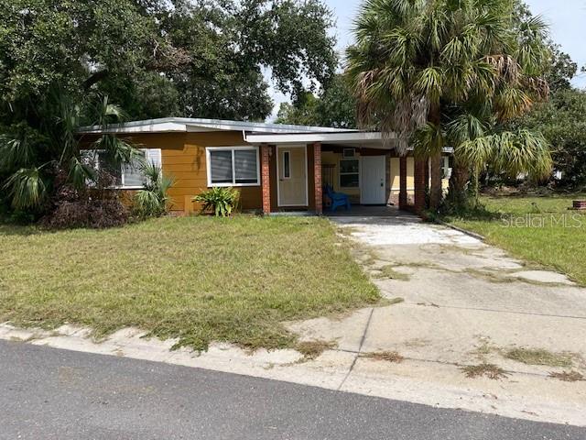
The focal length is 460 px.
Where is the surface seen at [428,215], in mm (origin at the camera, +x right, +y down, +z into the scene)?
(3759, -114, 12805)

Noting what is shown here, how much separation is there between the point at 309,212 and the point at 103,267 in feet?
26.4

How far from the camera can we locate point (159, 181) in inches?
553

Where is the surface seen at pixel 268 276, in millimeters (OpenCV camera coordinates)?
(-346, 802, 6598)

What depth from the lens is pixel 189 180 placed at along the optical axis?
48.8 ft

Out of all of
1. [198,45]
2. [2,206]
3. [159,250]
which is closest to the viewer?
[159,250]

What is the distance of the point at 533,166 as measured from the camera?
1109cm

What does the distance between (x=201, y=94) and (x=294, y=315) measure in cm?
2115

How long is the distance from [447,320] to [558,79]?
29.3 meters

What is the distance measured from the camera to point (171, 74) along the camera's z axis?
21.2 m

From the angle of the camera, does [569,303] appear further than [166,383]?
Yes

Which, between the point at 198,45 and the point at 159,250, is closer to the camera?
the point at 159,250

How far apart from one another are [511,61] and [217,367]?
1063cm

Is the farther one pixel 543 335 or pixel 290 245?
pixel 290 245

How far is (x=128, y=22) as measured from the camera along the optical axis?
11.5 m

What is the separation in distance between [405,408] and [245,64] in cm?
1691

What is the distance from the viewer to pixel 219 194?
1421cm

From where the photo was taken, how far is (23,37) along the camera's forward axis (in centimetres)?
1040

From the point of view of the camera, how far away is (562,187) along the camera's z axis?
1035 inches

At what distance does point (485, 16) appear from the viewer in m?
11.1

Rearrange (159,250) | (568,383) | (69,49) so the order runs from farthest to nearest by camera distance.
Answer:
(69,49) → (159,250) → (568,383)

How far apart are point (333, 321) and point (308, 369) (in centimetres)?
107

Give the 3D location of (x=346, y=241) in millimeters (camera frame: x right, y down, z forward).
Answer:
(1103, 443, 9539)
